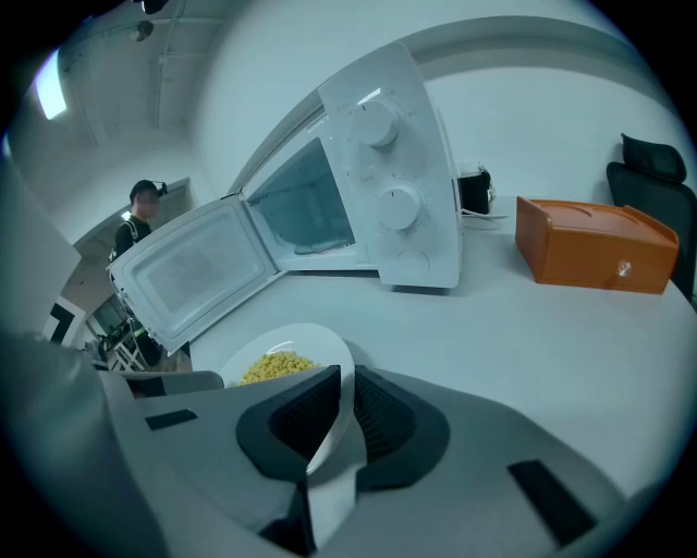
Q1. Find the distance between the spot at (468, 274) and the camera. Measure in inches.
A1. 7.9

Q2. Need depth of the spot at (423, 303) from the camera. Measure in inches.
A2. 7.5

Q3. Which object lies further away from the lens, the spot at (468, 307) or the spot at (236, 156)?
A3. spot at (236, 156)

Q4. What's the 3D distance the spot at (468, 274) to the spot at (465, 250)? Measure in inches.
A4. 3.2

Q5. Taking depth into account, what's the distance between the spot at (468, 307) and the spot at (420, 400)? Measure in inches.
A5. 5.4

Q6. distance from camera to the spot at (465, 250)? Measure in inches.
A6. 10.0

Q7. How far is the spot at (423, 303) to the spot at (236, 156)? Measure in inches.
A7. 73.2

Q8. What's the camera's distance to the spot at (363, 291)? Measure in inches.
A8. 10.1

